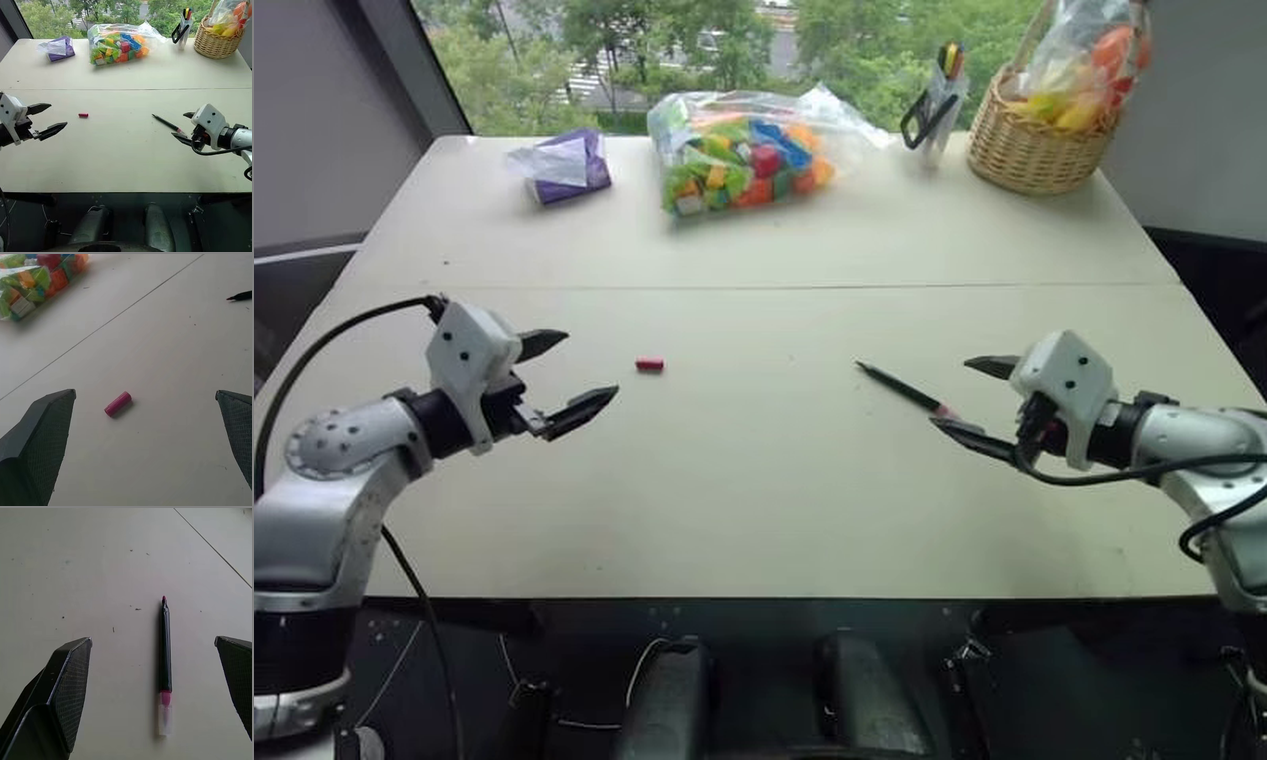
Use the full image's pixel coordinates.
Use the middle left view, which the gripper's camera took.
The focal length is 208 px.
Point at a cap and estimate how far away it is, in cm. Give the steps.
Location: (117, 403)
Edge pixels: (106, 413), (129, 395)
Span in pixels = √((129 − 106)² + (413 − 395)²) = 29 px
True span ≈ 3.2 cm
Depth = focal length × true span ÷ span in pixels = 208 × 3.2 ÷ 29 = 23.0 cm
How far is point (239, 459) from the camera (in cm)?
8.4
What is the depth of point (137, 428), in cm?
21.1
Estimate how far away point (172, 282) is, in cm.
37.4
